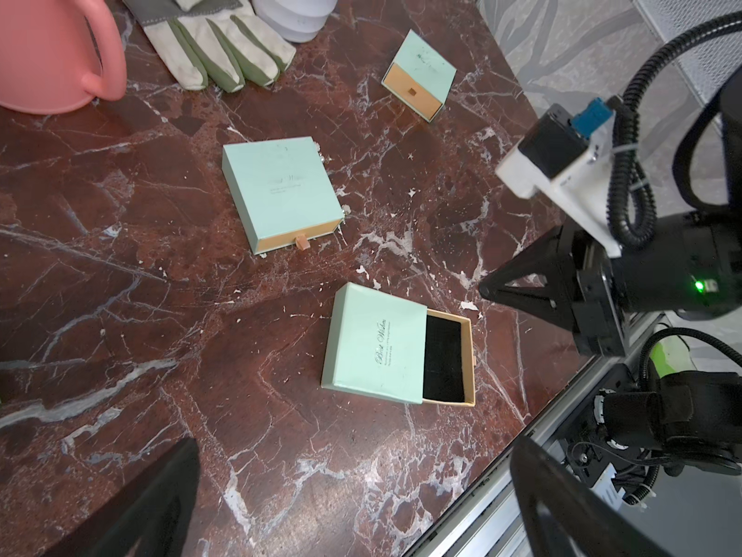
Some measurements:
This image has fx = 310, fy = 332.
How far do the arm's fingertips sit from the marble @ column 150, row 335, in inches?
9.0
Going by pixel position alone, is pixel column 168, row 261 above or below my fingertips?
above
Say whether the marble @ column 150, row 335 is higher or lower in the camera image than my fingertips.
higher
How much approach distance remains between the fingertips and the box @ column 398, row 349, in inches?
7.0
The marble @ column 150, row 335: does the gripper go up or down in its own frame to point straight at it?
down
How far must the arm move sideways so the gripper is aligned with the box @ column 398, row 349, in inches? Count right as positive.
1.7
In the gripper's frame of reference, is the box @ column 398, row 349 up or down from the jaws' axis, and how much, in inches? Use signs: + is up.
-4.2
